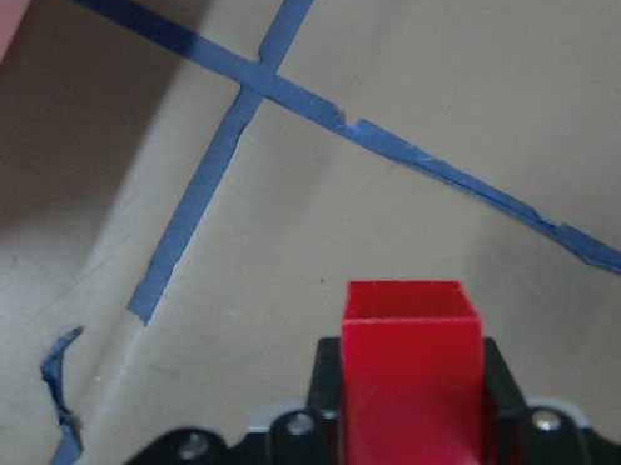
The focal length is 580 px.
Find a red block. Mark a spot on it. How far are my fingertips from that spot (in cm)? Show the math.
Where the fingertips would meet: pixel (405, 374), depth ≈ 16.0 cm
Red block: pixel (412, 346), depth ≈ 13.4 cm
Ahead = object depth − fingertip depth = 13.4 − 16.0 = -2.6 cm
Right of the fingertips ≈ 0.0 cm
Down from the fingertips ≈ -1.6 cm
Total distance = √(ahead² + right² + down²) = √((-2.6)² + 0.0² + (-1.6)²) = 3.1 cm
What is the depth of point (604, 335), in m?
0.23
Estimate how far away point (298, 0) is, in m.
0.22
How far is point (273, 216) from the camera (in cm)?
22.7
